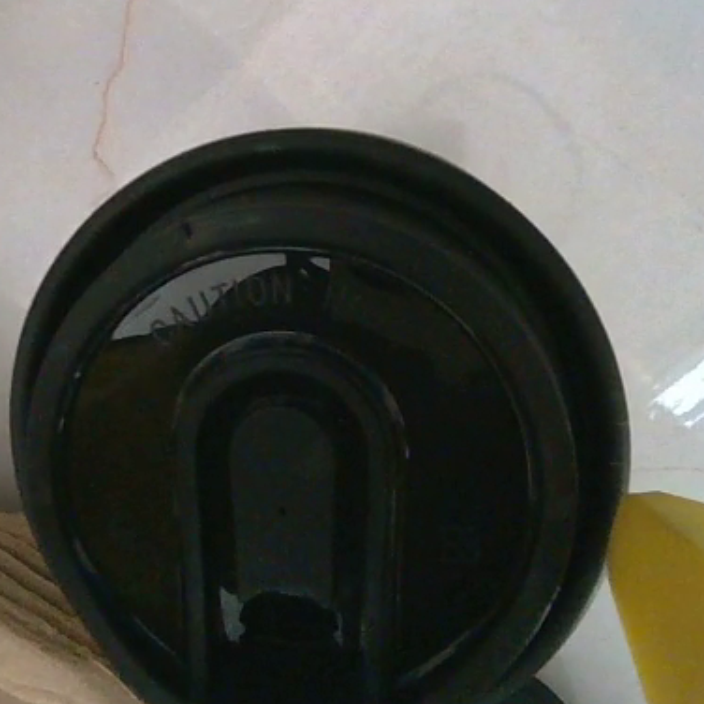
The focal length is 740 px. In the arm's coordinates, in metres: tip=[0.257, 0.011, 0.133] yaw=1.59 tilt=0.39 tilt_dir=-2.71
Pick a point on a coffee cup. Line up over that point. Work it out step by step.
Coffee cup: pixel (306, 433)
Where the gripper would land: (293, 527)
Error right in the picture ≈ 0.001 m
Error up in the picture ≈ 0.013 m
Picture right, in the arm's axes = (cos(yaw), sin(yaw)) = (cos(1.59), sin(1.59)) = (-0.019, 1.000)
Picture up, in the arm's axes = (-sin(yaw), cos(yaw)) = (-1.000, -0.019)
Move = error right * picture right + error up * picture up = 0.001 * (-0.019, 1.000) + 0.013 * (-1.000, -0.019) = (-0.013, 0.001) m
Goal = tip + move = (0.257, 0.011) + (-0.013, 0.001) = (0.244, 0.012) m
Length of the move = sqrt((-0.013)^2 + 0.001^2) = 0.013 m
Already lined up (within 0.02 m)? 0.013 < 0.02, so yes
